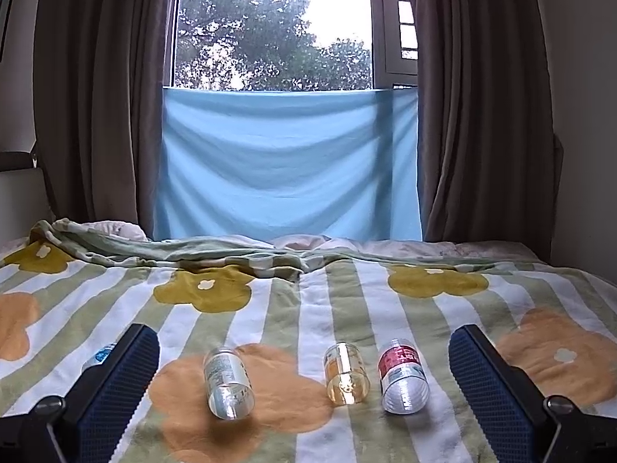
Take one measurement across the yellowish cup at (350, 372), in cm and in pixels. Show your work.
Actual size ≈ 5.4 cm
Opposite edges: (325, 376), (365, 370)
Size in the image = sqrt((365 - 325)^2 + (376 - 370)^2) = 40 px
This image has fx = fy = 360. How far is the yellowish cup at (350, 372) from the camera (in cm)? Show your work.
Distance from the camera = focal length * actual size / size in the image = 360 * 5.4 / 40 = 48.6 cm
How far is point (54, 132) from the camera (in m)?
1.162
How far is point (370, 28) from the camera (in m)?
1.313
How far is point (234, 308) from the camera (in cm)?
75.2
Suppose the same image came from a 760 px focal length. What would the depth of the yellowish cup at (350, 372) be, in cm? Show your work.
Distance from the camera = focal length * actual size / size in the image = 760 * 5.4 / 40 = 102.6 cm
